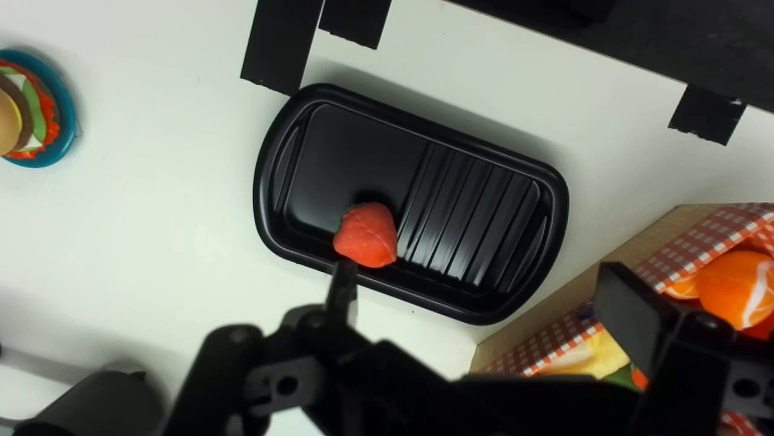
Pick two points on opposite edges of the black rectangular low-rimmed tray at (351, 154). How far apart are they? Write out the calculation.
Actual size: about 26.2 cm
Opposite edges: (258, 153), (554, 262)
Apparent size = sqrt((554 - 258)^2 + (262 - 153)^2) = 315 px
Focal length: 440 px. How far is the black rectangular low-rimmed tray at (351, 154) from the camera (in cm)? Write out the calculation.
Distance = focal length * actual size / apparent size = 440 * 26.2 / 315 = 36.6 cm
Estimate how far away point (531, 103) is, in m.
0.359
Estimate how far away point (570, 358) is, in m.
0.360
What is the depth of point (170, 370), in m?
0.475
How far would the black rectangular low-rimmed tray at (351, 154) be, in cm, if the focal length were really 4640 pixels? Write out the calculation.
Distance = focal length * actual size / apparent size = 4640 * 26.2 / 315 = 385.9 cm
